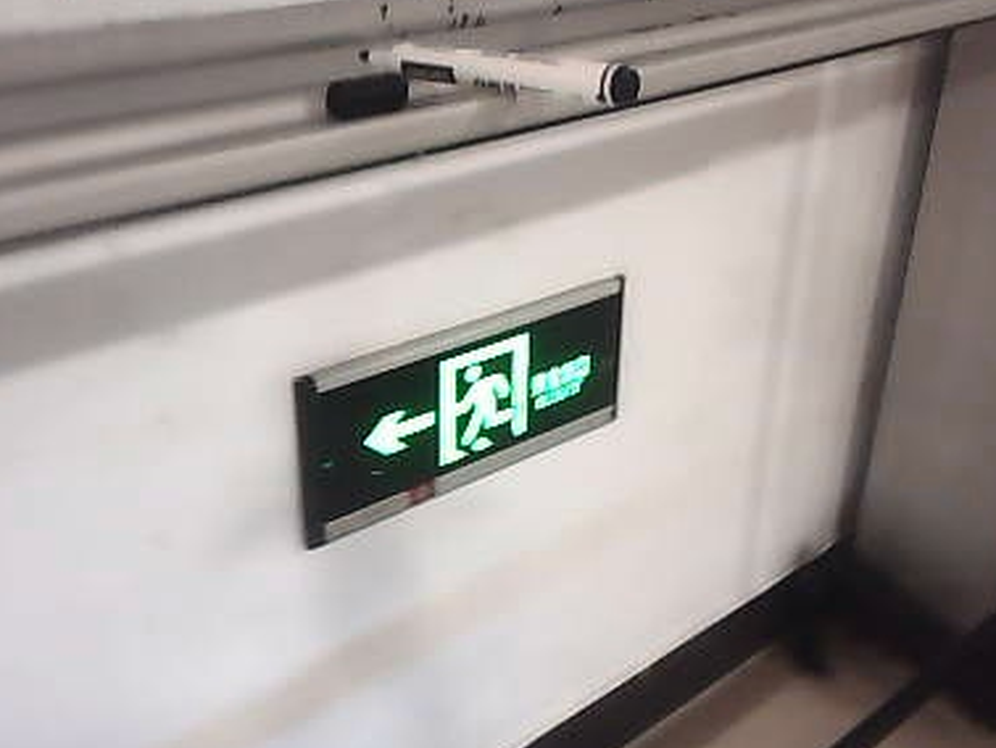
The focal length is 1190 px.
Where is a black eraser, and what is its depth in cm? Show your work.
Pixel: (370, 93)
Edges: (325, 102), (408, 89)
Size in pixels = √((408 − 325)² + (102 − 89)²) = 84 px
True size ≈ 3.6 cm
Distance = focal length × true size / size in pixels = 1190 × 3.6 / 84 = 51.0 cm
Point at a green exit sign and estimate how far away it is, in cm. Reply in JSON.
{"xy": [417, 420], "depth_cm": 102.9}
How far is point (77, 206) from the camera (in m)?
0.409
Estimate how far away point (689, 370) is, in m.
1.300
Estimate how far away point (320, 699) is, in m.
1.080
